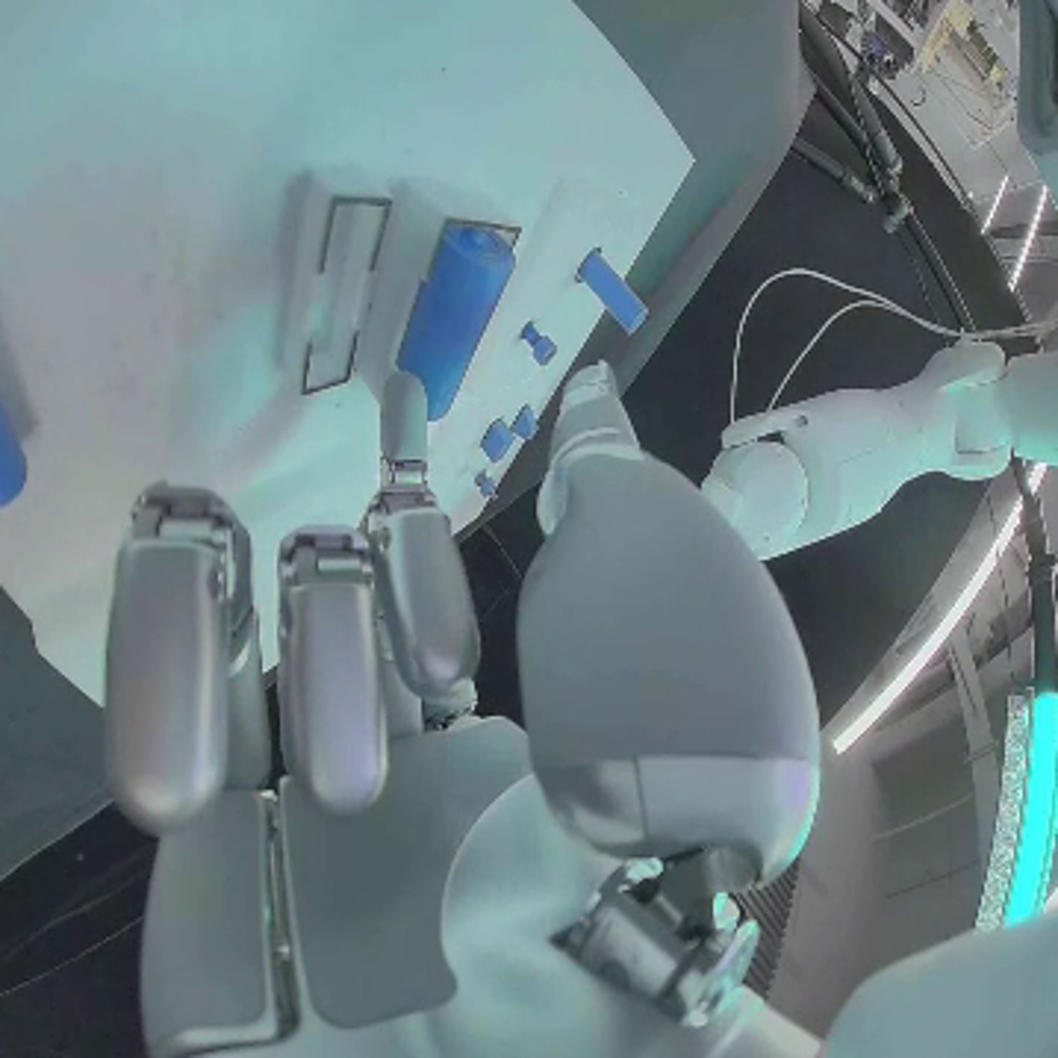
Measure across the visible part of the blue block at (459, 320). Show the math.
True size ≈ 2.4 cm
Edge pixels: (417, 303), (485, 330)
Apparent size = sqrt((485 - 417)^2 + (330 - 303)^2) = 73 px
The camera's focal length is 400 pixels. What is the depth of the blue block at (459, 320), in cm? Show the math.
Depth = focal length * true size / apparent size = 400 * 2.4 / 73 = 13.2 cm
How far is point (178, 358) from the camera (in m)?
0.09
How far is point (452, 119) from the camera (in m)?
0.10
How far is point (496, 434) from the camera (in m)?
0.28
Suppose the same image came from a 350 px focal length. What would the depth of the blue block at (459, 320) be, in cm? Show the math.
Depth = focal length * true size / apparent size = 350 * 2.4 / 73 = 11.5 cm
